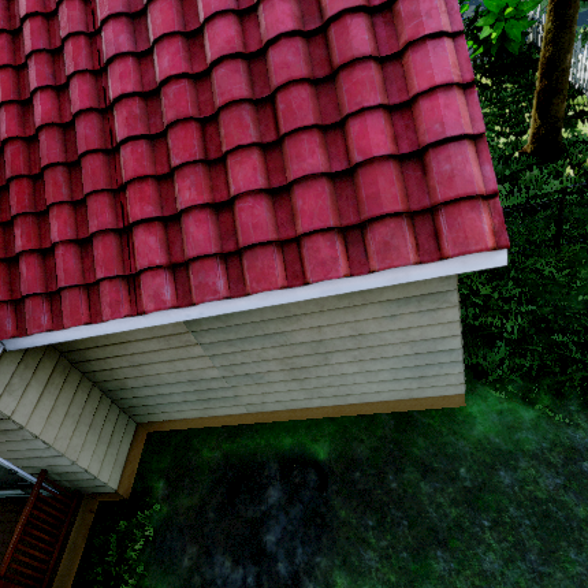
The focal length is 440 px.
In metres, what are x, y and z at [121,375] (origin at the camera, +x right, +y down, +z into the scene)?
(-2.48, 1.15, 6.03)

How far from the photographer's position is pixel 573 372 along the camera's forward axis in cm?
609

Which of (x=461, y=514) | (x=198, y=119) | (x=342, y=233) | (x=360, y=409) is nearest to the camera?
(x=342, y=233)

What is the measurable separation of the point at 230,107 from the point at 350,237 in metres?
1.61

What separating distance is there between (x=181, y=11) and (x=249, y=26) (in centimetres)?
74

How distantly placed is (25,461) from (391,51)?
257 inches

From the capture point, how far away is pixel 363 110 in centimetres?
363

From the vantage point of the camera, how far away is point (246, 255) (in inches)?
154

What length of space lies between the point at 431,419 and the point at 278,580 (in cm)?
281

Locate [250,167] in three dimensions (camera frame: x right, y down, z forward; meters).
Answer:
(-0.40, -1.13, 3.85)

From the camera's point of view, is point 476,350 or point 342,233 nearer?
point 342,233

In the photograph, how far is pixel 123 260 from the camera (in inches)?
167

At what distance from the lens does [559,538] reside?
16.4 feet

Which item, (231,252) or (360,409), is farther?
(360,409)

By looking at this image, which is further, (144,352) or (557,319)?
(557,319)

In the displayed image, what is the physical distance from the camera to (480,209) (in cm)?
347

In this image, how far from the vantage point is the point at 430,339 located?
518cm

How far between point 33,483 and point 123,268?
14.3 ft

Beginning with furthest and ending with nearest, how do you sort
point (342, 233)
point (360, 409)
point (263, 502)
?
point (360, 409), point (263, 502), point (342, 233)

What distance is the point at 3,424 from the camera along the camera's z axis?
4.89 m

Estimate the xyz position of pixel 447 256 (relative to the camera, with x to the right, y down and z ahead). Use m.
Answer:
(1.17, -0.30, 3.53)

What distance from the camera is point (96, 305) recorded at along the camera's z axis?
14.3ft

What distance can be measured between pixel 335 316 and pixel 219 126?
2340 mm
